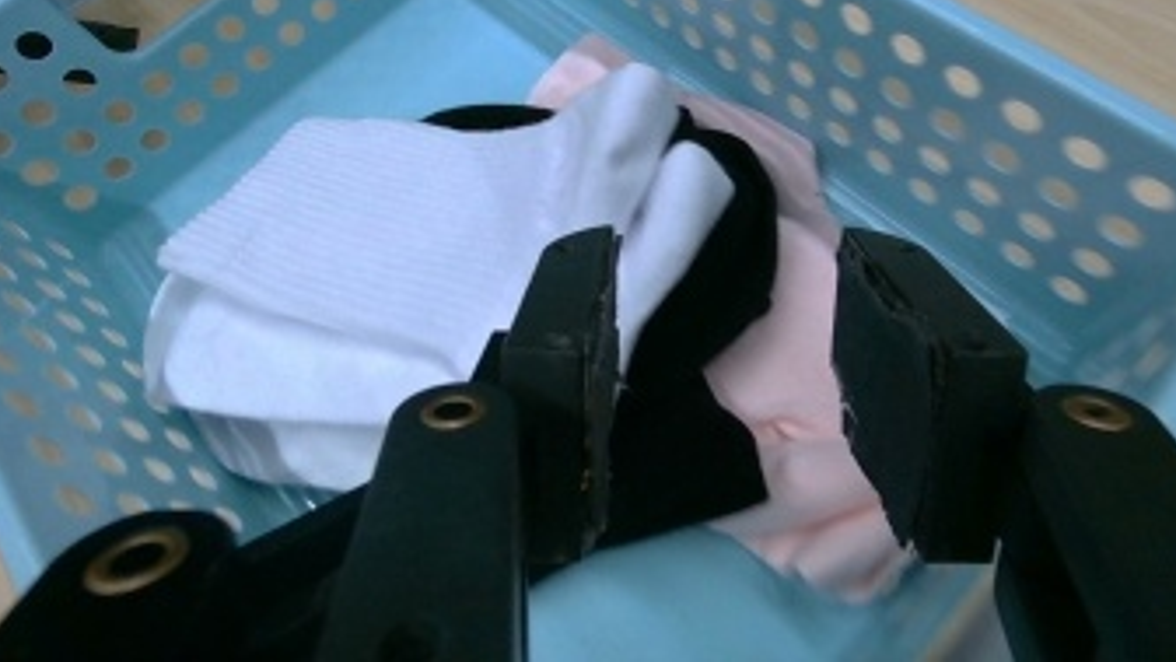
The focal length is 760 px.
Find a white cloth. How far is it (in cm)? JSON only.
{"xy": [348, 271], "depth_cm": 21.4}
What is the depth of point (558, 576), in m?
0.20
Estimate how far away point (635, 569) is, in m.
0.20
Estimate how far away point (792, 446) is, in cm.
18.8
